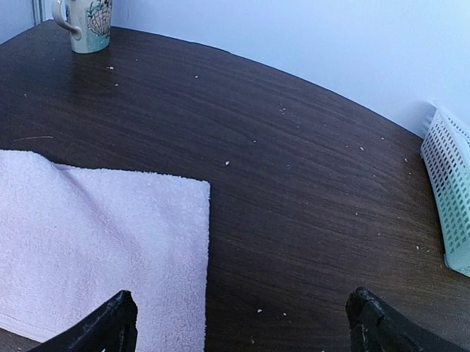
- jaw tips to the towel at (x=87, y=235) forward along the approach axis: 66 mm
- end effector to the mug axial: 314 mm
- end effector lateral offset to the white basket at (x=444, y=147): right: 337 mm
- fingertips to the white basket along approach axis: 242 mm
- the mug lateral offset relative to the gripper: left: 251 mm
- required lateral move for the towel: left
